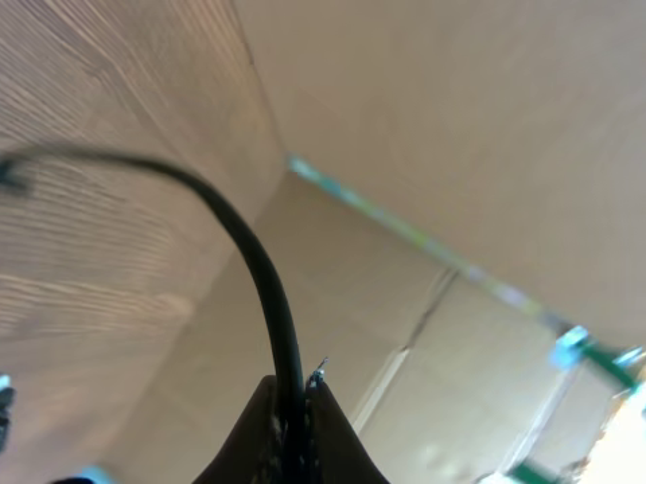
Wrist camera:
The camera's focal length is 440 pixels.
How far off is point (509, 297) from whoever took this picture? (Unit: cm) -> 97.6
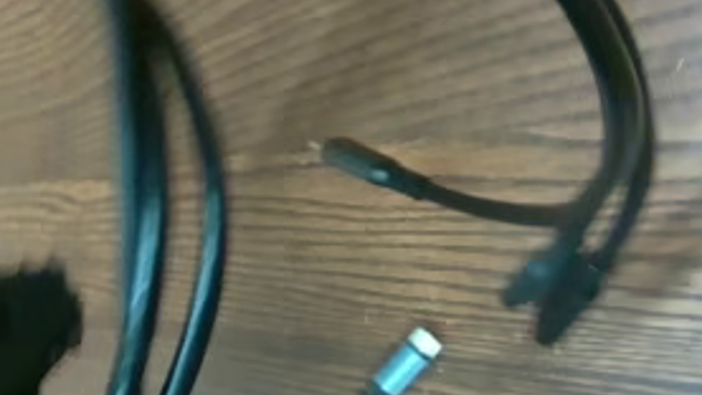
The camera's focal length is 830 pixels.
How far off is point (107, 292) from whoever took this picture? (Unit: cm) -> 40.7
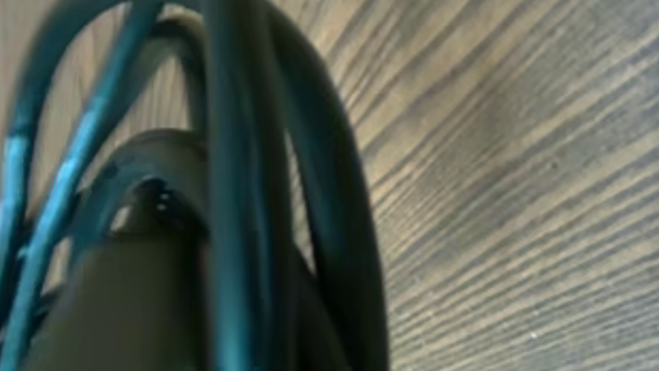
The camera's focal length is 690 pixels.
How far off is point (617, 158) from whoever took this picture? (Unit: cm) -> 16.5
